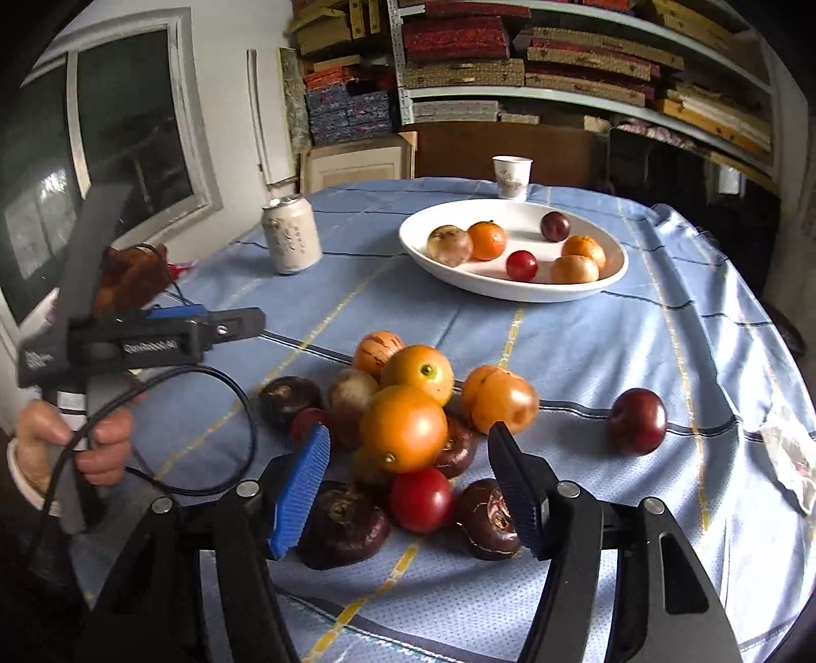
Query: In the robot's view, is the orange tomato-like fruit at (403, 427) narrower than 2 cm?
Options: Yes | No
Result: No
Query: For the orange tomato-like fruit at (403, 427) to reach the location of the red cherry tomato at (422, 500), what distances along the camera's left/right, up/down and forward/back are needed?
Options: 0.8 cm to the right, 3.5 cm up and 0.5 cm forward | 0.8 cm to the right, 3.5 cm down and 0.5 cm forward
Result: 0.8 cm to the right, 3.5 cm down and 0.5 cm forward
